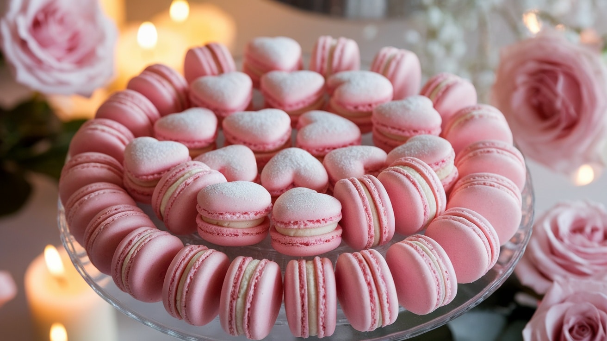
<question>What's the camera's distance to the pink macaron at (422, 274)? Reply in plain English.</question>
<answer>The pink macaron at (422, 274) has a depth from the camera of 54.0 cm.</answer>
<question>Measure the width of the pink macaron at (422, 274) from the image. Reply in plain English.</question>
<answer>The span of the pink macaron at (422, 274) from edge to edge is 4.5 cm.</answer>
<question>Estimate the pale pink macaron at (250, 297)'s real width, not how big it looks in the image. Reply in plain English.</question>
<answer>To fit around the pale pink macaron at (250, 297), the fingers should spread 4.5 cm.</answer>
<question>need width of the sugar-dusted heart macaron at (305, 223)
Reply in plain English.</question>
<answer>The sugar-dusted heart macaron at (305, 223) is roughly 4.4 cm across.</answer>
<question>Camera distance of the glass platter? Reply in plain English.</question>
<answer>The camera is separated from the glass platter by 56.5 cm.</answer>
